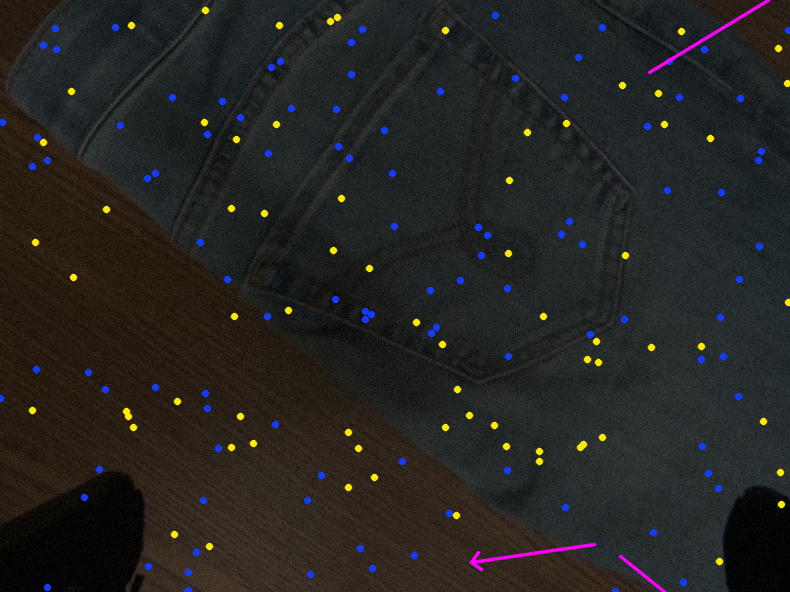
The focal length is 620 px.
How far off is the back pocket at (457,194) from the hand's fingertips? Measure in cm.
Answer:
20.7 centimeters
